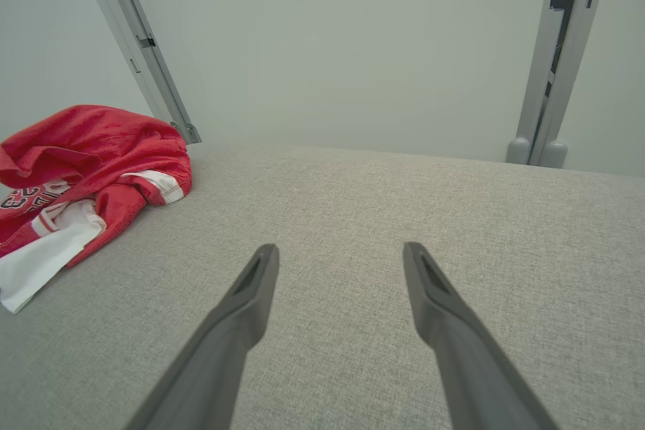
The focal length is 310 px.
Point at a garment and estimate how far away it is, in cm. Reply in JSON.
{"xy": [95, 140], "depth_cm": 34.4}
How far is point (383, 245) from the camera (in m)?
0.265
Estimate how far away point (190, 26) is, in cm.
82.6
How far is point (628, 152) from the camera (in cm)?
56.3
